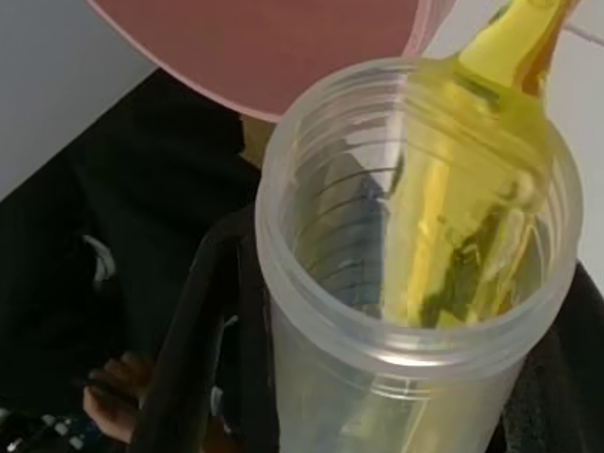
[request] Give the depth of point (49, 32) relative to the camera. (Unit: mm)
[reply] about 605 millimetres
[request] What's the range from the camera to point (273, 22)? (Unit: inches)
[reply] about 9.8 inches
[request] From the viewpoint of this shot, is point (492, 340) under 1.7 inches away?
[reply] no
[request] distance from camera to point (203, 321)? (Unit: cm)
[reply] about 10.6 centimetres
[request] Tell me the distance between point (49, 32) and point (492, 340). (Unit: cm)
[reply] about 55.9 centimetres
